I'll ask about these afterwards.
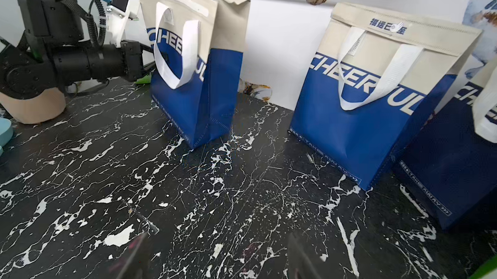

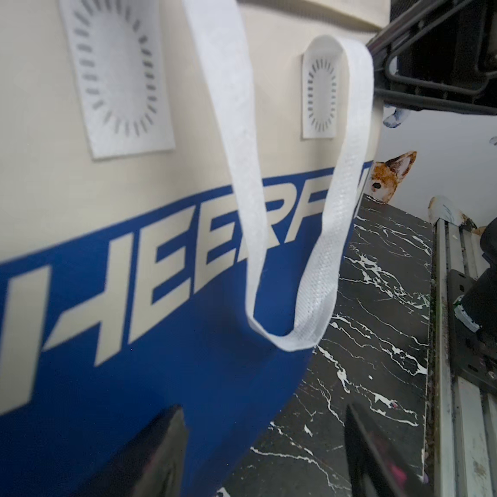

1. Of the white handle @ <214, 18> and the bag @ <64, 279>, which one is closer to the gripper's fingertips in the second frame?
the bag
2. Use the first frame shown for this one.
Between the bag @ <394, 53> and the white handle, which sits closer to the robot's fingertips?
the white handle
